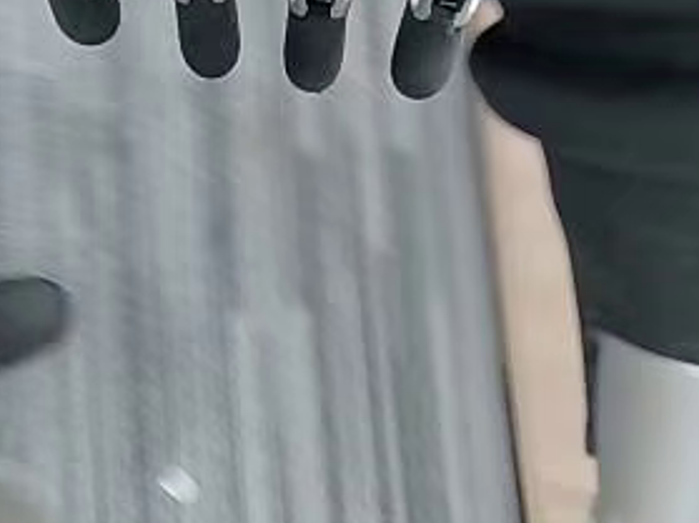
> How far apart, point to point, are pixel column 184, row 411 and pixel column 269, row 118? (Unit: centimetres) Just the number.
24.7
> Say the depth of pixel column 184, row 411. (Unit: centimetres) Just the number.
59.0
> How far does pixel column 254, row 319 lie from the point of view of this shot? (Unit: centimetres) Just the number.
62.2
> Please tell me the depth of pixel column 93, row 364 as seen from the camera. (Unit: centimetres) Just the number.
56.0
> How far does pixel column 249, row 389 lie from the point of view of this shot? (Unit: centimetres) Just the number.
61.6
